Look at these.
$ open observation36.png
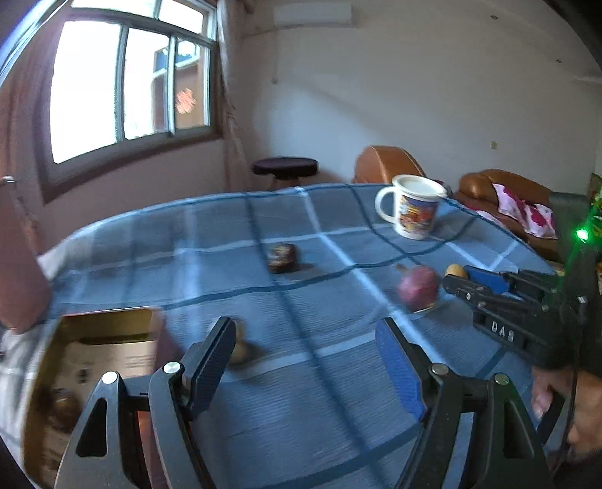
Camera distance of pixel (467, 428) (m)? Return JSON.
{"answer_m": 0.11}

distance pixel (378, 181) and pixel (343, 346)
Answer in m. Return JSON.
{"answer_m": 1.28}

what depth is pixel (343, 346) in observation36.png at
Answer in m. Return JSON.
{"answer_m": 0.20}

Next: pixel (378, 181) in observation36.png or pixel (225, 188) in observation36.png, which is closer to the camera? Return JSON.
{"answer": "pixel (378, 181) in observation36.png"}

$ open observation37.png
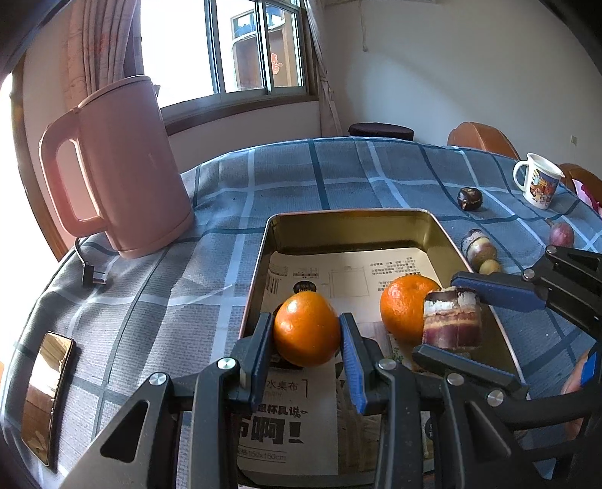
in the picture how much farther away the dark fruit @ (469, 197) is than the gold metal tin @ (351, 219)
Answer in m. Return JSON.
{"answer_m": 0.07}

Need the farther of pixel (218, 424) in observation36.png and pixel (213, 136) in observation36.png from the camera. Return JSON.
{"answer": "pixel (213, 136) in observation36.png"}

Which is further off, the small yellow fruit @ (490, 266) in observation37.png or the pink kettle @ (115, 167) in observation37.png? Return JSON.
{"answer": "pink kettle"}

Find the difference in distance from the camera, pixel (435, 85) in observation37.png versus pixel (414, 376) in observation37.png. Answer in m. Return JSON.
{"answer_m": 1.59}

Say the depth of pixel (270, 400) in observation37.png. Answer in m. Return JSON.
{"answer_m": 0.11}

